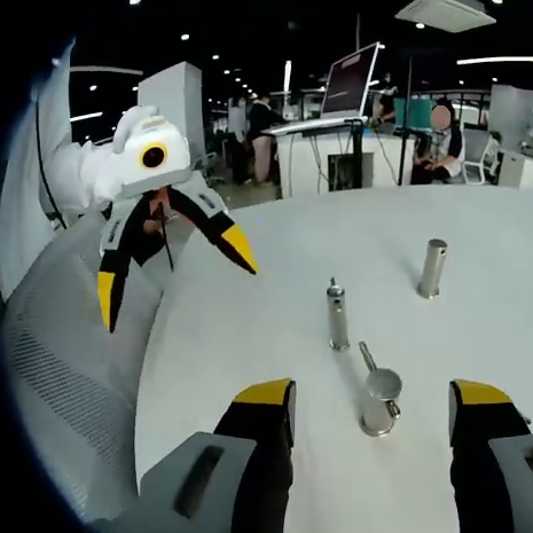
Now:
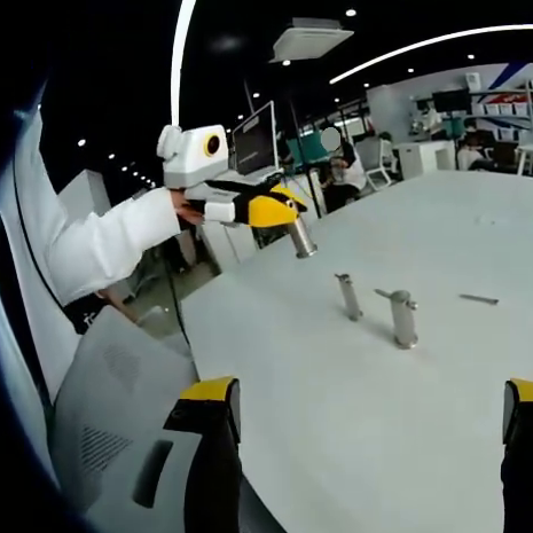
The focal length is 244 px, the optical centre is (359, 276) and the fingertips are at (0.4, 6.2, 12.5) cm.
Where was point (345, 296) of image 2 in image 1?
[330, 320]
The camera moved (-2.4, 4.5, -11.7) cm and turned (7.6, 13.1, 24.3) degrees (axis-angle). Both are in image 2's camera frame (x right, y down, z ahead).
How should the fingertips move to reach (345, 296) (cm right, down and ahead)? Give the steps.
Same point in image 1: (330, 320)
Lens distortion: small
With the camera's turn undone = (330, 320) rotated by (-7.6, -13.1, -24.3) degrees = (301, 378)
Parallax in y = 378 - 296 = 82 px
Pixels from centre = 378 - 276 = 102 px
Depth = (focal length * move down - pixels from centre * move ahead) / parallax = (244 * 4.5 - 102 * (-11.7)) / 82 = (1098 - (-1193.4)) / 82 = 2291.4 / 82 = 27.9 cm
Right of the camera = (x - centre x) * depth / focal length = (345 - 359) * 27.9 / 244 = -1.6 cm
Down from the camera = (y - centre y) * depth / focal length = (296 - 276) * 27.9 / 244 = 2.3 cm
Offset = (right, down, depth) - fingertips = (-1.6, 2.3, 27.9) - (0.4, 6.2, 12.5) = (-2.0, -3.9, 15.4) cm
Between the fingers? no
